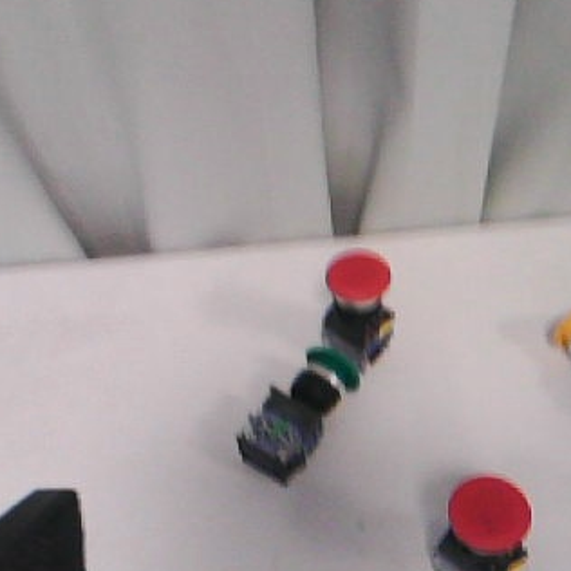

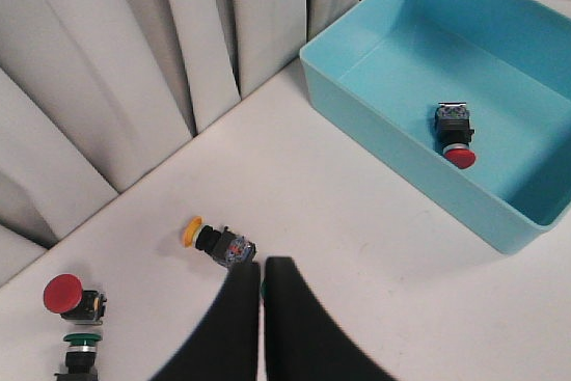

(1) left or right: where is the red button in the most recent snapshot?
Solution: left
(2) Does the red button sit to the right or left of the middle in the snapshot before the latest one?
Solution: right
